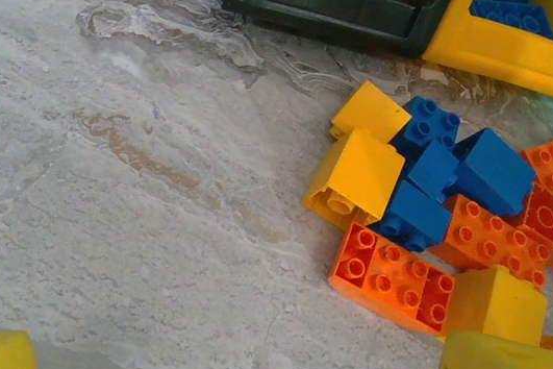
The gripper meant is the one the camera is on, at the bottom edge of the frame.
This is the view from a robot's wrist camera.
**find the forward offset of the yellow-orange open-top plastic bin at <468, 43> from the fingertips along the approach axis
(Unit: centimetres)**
approx. 18.2 centimetres

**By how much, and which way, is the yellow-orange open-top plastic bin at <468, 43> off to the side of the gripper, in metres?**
right by 0.133 metres

